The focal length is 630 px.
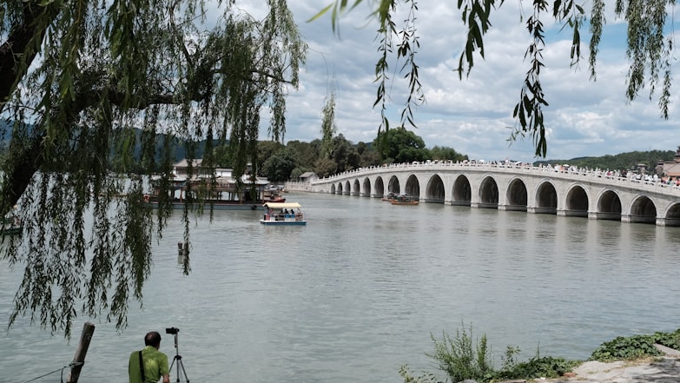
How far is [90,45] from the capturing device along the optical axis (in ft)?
18.5

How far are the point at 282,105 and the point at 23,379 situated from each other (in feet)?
20.8

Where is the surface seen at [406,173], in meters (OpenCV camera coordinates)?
(7.58, -2.10, 72.16)

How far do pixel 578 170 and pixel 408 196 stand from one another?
25.1 m

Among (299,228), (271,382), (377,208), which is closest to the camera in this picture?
(271,382)

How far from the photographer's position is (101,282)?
607 centimetres

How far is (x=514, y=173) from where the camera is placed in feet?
176

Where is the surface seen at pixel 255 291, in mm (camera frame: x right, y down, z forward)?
(-2105, 2497, 15982)

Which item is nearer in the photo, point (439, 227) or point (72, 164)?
point (72, 164)

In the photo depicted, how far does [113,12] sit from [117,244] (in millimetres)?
4411

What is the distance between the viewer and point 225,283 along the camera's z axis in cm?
1685

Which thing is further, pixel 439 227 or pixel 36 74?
pixel 439 227

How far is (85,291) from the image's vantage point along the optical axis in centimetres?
1375

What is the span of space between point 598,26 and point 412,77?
3.36 metres

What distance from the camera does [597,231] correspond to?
35.9 meters

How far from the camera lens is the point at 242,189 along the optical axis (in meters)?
6.88

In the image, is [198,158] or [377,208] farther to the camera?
[377,208]

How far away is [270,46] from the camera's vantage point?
610cm

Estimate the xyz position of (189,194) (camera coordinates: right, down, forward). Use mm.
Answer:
(-1506, 33, 6389)

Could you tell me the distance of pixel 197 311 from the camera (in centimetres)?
1348

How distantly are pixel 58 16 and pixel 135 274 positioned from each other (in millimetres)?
2511

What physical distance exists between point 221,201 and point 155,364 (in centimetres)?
3958

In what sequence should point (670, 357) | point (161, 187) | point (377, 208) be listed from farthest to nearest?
point (377, 208) > point (670, 357) > point (161, 187)
